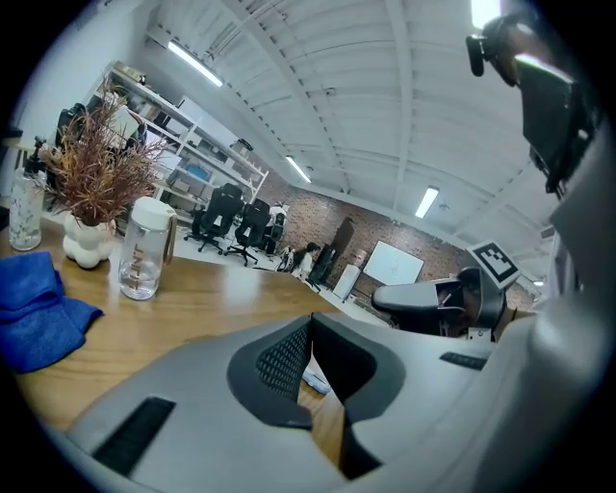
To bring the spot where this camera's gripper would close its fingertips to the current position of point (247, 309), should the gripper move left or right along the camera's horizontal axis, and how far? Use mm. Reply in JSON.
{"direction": "left", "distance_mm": 157}

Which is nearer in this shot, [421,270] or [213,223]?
[213,223]

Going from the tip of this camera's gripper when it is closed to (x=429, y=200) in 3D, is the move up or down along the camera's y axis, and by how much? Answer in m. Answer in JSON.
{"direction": "up", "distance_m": 0.811}

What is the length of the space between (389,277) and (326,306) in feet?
10.585

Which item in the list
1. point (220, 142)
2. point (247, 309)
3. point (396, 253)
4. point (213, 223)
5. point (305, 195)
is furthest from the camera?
point (305, 195)

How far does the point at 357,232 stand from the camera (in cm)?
381.8

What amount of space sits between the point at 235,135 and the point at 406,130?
360.6 centimetres

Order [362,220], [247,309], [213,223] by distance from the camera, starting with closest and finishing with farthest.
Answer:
[247,309]
[213,223]
[362,220]

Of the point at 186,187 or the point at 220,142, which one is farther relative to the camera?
the point at 220,142

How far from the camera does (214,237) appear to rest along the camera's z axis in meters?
2.618

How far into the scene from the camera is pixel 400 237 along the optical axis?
132.37 inches

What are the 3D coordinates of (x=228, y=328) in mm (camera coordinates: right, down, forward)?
(-152, 158, 232)

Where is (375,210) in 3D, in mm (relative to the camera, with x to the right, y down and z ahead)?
(1808, -943, 3683)

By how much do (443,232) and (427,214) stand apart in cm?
65.9

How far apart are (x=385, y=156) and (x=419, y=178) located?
2.464 ft

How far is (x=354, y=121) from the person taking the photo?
1788 millimetres

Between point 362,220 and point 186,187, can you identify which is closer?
point 186,187

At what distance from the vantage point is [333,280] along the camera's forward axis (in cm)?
376.9

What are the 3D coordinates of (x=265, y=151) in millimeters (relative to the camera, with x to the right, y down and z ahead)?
(-1224, -2611, 3560)

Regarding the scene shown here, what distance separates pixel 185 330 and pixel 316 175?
4.594 m

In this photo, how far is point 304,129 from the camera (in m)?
2.455

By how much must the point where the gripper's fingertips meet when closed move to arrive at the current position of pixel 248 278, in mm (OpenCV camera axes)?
(-217, 64, 367)

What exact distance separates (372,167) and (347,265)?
2.316 m

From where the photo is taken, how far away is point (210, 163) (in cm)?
228.5

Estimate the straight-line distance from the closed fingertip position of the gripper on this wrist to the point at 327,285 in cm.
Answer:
384.3

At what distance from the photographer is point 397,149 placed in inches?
74.14

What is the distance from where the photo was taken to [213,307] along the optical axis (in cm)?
25.8
